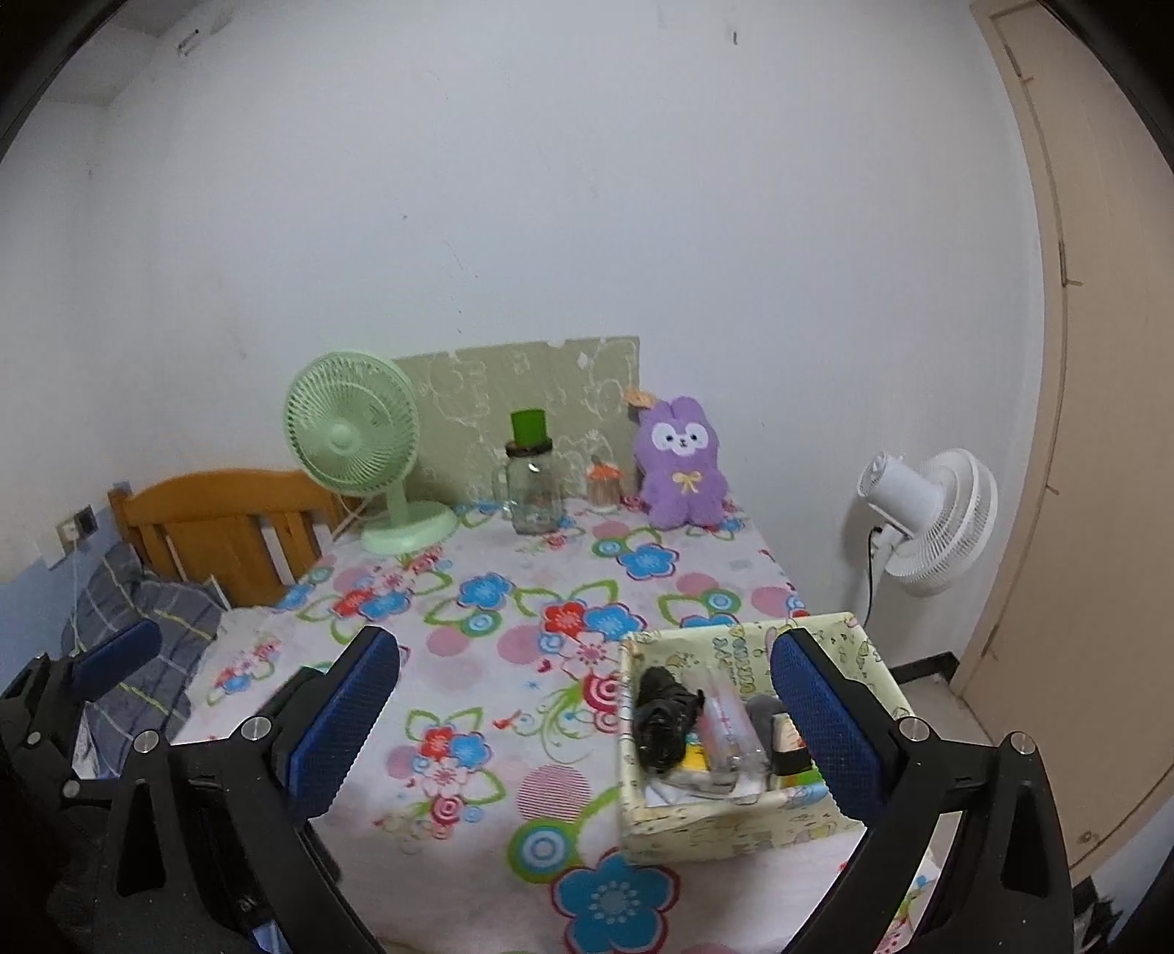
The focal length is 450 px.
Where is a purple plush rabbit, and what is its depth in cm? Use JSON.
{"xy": [683, 463], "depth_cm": 67.6}
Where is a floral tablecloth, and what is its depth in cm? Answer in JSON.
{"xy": [514, 661], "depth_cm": 44.4}
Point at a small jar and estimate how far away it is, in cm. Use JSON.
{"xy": [604, 485], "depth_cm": 72.9}
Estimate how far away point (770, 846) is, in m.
0.22
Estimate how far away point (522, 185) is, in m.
0.61
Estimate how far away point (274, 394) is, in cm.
73.7
